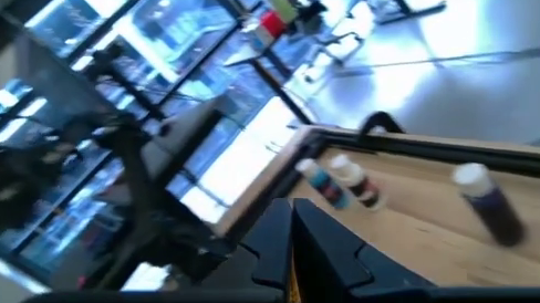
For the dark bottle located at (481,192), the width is 3.0 centimetres.
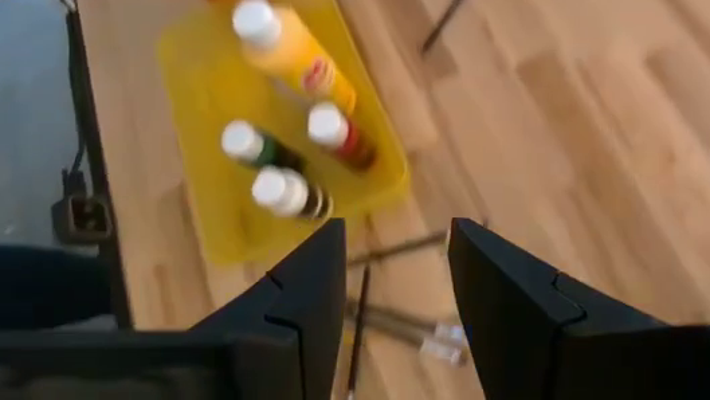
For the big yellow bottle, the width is 4.1 centimetres.
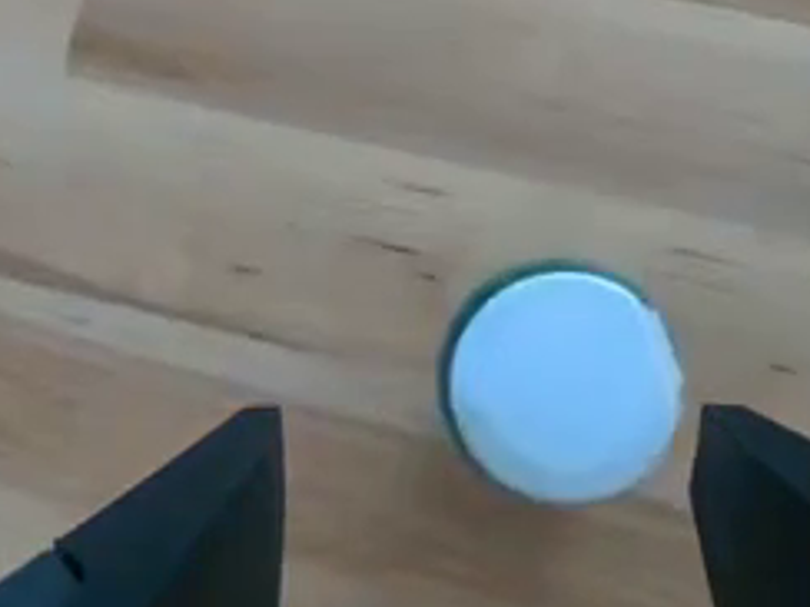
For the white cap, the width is 2.8 centimetres.
